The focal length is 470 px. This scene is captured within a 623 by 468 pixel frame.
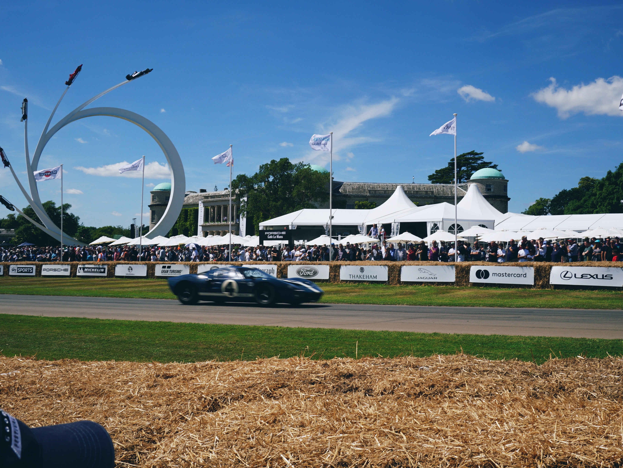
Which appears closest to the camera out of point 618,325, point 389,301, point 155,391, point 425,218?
point 155,391

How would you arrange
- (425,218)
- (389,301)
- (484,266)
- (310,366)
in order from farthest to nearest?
(425,218), (484,266), (389,301), (310,366)

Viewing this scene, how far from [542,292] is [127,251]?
32551mm

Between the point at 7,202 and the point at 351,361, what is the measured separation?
53.4 meters

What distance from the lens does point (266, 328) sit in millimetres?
10882

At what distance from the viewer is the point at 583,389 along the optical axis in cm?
397

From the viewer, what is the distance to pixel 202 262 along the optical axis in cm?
3320

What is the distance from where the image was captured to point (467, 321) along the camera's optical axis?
12313 mm

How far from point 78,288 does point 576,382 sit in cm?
2657

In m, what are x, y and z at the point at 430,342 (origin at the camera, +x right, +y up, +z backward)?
(2.25, -2.04, -8.88)

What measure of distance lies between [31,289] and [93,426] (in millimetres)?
28221

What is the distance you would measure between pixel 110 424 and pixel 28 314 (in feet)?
43.6

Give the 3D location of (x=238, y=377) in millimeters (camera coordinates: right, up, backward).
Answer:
(-710, -1387, -4576)

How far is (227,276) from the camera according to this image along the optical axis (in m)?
17.3

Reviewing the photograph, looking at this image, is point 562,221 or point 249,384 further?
point 562,221

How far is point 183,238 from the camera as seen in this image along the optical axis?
53073 millimetres

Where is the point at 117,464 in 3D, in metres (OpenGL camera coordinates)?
(-1.13, -1.34, -2.76)

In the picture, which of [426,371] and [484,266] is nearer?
[426,371]

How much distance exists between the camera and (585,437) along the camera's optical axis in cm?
273

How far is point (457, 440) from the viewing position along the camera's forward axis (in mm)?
2762

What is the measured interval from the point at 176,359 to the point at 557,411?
227 inches

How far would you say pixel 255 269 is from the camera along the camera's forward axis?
685 inches

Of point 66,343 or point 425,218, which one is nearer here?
point 66,343
